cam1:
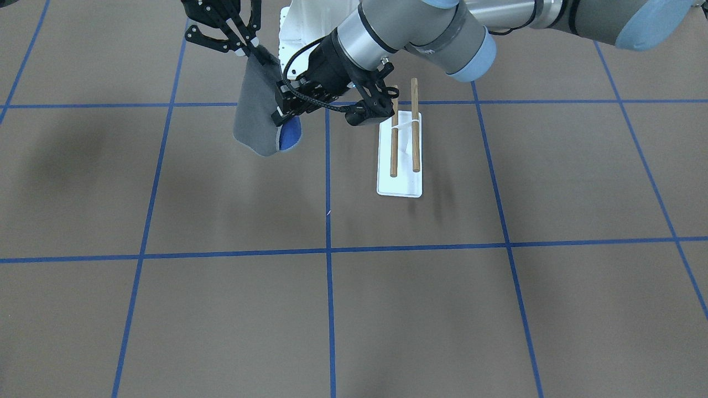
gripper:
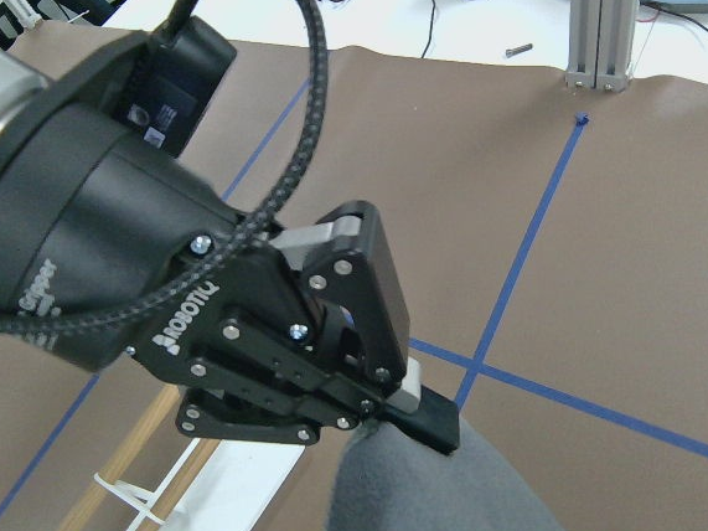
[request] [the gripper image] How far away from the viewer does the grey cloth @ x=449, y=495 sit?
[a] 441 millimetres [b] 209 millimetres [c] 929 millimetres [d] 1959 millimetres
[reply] b
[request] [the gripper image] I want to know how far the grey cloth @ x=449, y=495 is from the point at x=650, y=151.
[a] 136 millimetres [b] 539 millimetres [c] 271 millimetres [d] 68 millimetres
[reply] b
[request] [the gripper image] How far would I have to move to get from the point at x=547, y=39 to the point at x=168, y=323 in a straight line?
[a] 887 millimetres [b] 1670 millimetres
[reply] a
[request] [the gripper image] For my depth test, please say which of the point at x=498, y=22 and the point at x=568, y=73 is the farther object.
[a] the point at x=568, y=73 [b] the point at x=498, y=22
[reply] b
